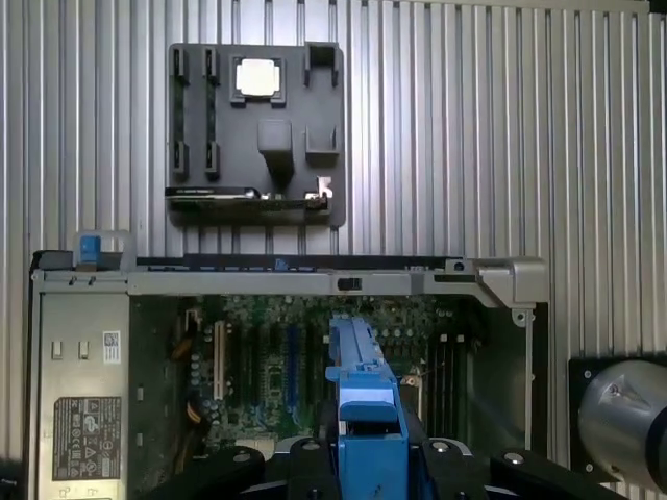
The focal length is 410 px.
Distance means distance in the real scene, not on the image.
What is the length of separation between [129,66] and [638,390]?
0.710m

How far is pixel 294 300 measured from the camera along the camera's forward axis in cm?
47.5

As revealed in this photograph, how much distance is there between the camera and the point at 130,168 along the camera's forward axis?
0.473 m

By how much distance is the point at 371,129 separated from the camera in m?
0.501

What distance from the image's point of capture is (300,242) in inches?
19.42

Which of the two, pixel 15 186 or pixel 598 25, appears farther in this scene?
pixel 598 25

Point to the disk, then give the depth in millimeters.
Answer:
(366, 401), 127 millimeters

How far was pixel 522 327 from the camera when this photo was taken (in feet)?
1.142

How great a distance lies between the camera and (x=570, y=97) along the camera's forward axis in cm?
52.6

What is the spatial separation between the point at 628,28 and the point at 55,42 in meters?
0.719

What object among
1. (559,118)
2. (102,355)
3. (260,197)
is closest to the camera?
(102,355)

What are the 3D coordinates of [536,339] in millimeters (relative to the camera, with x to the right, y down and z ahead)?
(171, 71, 343)

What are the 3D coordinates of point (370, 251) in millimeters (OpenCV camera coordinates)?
(46, -4, 499)

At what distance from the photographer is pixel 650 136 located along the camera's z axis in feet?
1.766

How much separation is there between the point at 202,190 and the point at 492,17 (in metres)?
0.427

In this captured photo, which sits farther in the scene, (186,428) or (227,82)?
(227,82)

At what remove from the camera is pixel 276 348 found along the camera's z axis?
472 mm

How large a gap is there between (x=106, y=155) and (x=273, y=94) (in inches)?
8.11
